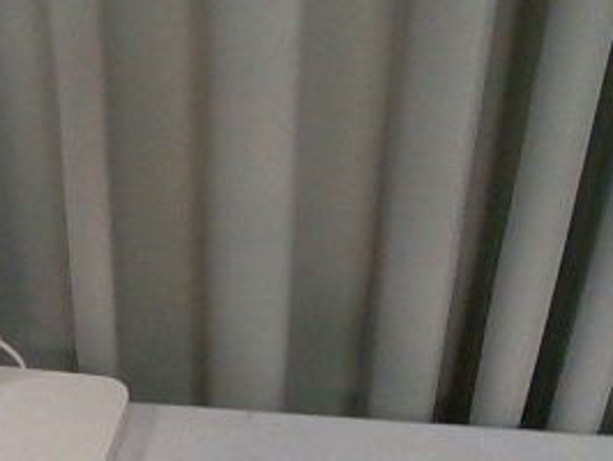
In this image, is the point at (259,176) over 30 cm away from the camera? yes
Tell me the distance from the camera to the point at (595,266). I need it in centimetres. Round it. I'd say 55 cm.
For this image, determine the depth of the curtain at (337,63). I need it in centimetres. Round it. Estimated at 55 cm.
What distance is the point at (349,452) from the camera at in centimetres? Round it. Close to 56 cm.
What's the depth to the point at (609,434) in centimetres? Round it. The camera is 63 cm from the point at (609,434).
